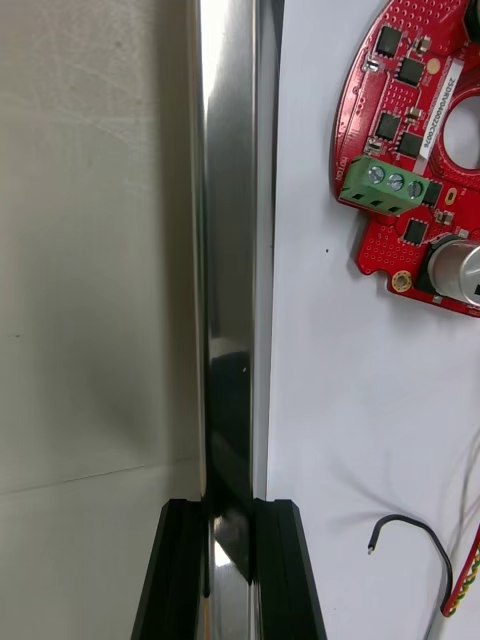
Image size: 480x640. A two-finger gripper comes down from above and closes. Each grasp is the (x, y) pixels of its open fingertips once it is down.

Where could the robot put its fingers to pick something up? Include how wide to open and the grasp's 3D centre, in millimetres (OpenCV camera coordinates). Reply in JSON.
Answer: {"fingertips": [[352, 234], [406, 140]], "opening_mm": 29, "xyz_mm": [41, -37, 109]}

